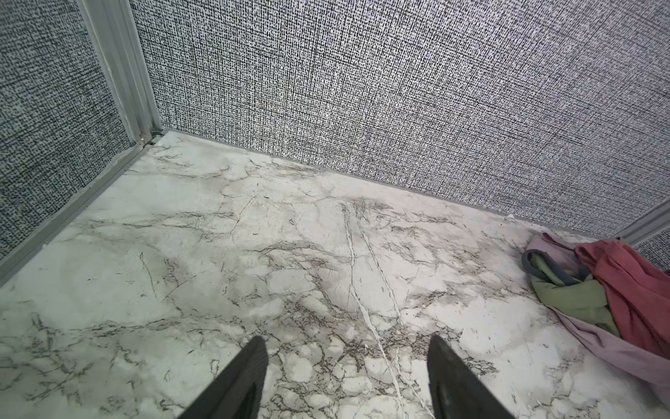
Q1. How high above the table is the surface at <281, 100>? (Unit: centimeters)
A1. 8.5 centimeters

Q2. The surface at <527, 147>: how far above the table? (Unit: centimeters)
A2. 13.6 centimeters

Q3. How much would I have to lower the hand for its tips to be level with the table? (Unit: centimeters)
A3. 18.4 centimeters

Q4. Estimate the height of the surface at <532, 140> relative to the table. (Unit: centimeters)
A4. 15.3 centimeters

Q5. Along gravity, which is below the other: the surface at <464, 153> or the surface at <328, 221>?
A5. The surface at <328, 221>

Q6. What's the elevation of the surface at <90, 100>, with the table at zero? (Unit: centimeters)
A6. 4.6 centimeters

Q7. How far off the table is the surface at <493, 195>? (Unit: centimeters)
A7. 1.9 centimeters

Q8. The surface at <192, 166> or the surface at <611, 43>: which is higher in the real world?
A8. The surface at <611, 43>

